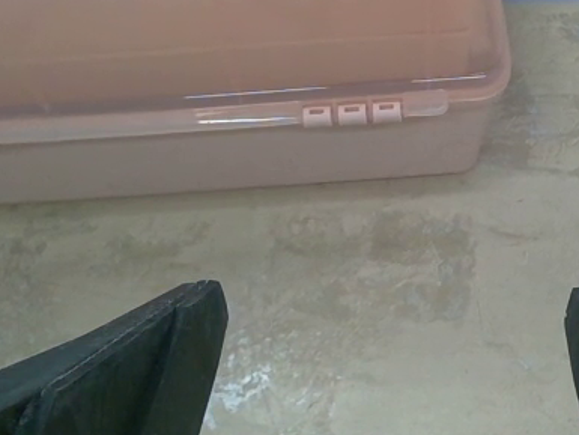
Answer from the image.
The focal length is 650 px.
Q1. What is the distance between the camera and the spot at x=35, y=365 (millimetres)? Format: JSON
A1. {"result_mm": 104}

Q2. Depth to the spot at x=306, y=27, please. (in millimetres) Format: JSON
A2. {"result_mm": 338}

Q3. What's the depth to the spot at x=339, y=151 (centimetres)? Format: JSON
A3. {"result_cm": 41.8}

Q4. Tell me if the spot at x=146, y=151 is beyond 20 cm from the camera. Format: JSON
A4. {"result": true}

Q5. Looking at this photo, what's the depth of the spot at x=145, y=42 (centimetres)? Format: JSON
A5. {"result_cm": 35.7}

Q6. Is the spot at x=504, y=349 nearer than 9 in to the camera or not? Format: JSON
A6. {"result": false}

